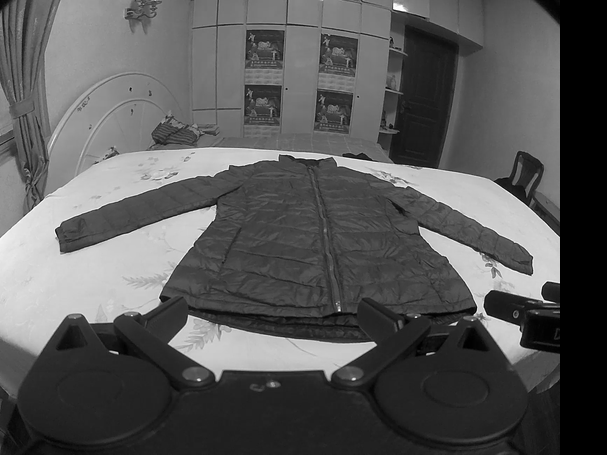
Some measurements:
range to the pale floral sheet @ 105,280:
14.8 inches
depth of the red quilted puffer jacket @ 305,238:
19.1 inches
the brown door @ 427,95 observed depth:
110.2 inches
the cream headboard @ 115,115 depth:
53.9 inches
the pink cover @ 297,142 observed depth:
86.4 inches
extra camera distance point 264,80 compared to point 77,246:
83.0 inches
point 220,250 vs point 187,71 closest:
point 220,250
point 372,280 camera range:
15.4 inches
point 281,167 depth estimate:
30.9 inches
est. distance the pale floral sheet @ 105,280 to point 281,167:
23.2 inches
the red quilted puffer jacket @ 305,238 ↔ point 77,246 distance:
18.4 inches
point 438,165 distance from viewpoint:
134.0 inches
